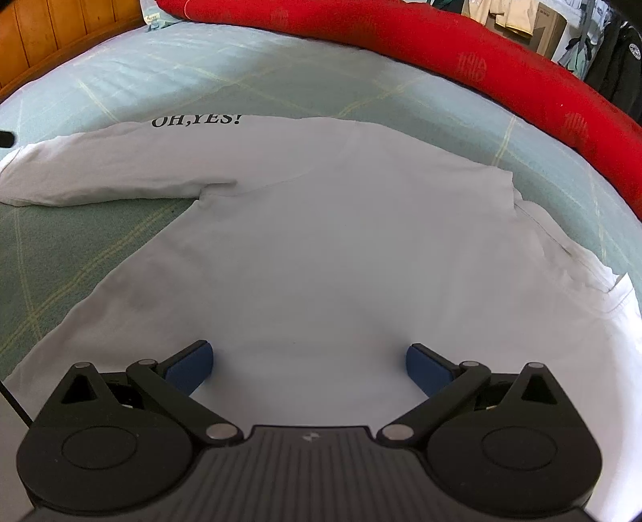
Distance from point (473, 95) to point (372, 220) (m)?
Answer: 0.359
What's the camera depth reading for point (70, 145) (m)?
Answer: 0.218
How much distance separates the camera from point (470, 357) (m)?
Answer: 0.128
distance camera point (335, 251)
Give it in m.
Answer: 0.156
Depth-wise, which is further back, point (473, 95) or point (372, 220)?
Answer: point (473, 95)
